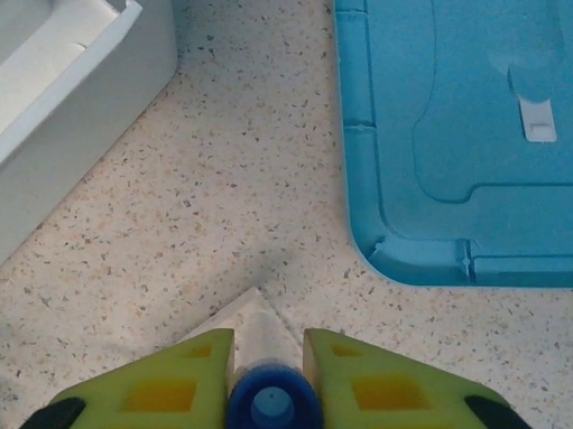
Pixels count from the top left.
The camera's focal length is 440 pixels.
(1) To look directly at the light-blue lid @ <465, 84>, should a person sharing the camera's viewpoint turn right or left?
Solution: Right.
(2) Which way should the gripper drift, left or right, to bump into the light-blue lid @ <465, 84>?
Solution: Right.
